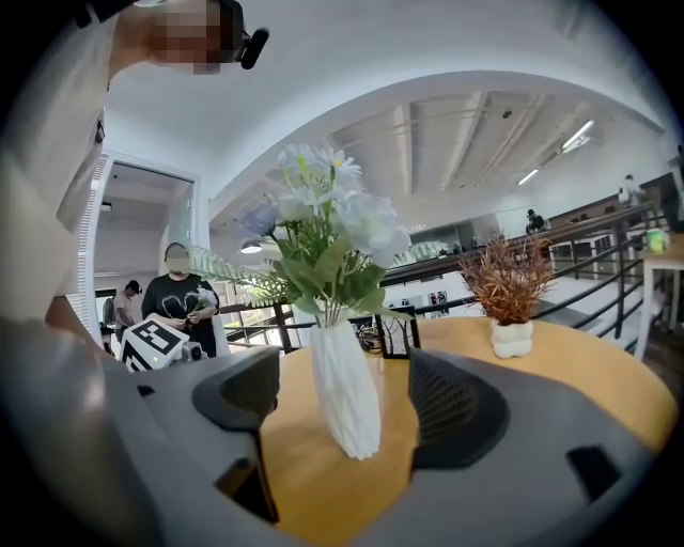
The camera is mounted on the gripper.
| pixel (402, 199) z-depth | 5.3 meters |
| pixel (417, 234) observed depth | 5.4 meters |
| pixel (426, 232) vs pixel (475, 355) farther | Pixel (426, 232) |
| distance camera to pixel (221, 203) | 1.4 meters |
